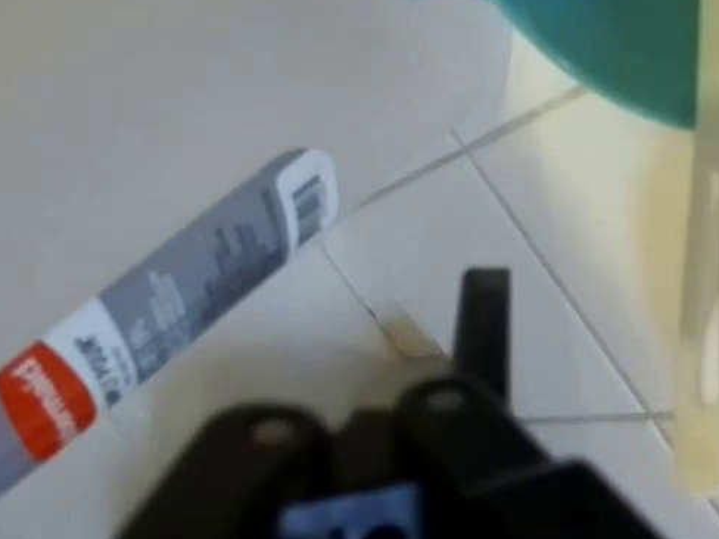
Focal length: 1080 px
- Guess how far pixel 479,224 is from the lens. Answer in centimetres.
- 38.1 centimetres.
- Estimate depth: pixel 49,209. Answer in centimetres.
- 23.5 centimetres.
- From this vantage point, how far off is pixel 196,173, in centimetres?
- 24.9 centimetres.
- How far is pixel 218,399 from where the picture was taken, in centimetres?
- 46.9 centimetres.
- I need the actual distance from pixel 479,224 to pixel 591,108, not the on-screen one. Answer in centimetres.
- 9.2 centimetres.
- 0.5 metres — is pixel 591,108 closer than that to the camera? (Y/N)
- Y.
